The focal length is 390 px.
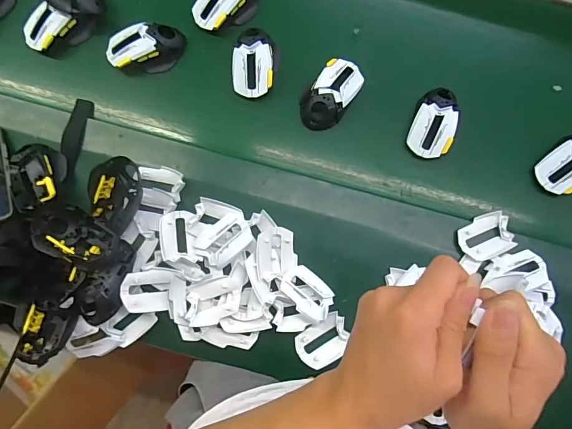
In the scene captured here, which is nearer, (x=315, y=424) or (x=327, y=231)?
(x=315, y=424)

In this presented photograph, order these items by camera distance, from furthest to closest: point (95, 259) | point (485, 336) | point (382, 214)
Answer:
point (382, 214), point (95, 259), point (485, 336)

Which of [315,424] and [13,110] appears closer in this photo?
[315,424]

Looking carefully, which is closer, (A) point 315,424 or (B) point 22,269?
(A) point 315,424

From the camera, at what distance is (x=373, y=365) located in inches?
9.30

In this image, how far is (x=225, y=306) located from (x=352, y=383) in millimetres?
327

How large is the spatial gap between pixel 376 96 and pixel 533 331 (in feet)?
1.512

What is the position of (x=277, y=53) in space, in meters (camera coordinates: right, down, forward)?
(-0.013, -0.256, 0.616)

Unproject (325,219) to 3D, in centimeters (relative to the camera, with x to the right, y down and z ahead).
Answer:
(5.8, 0.7, 57.4)

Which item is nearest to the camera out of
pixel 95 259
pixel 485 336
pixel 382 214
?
pixel 485 336

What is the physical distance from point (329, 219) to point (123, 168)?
12.05 inches

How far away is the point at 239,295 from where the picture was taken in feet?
1.765

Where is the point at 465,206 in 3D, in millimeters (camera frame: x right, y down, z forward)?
(273, -13, 587)

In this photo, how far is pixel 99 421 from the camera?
69.4 cm

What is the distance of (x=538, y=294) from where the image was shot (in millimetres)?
546

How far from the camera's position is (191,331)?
1.808 feet

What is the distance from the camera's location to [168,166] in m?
0.583

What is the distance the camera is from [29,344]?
0.515m

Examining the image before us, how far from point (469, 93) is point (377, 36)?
17.6 centimetres

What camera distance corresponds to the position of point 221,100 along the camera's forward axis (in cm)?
60.3

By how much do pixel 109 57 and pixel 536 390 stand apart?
66.0cm

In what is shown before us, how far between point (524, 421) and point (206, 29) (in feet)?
2.057

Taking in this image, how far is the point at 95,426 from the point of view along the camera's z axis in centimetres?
69.4
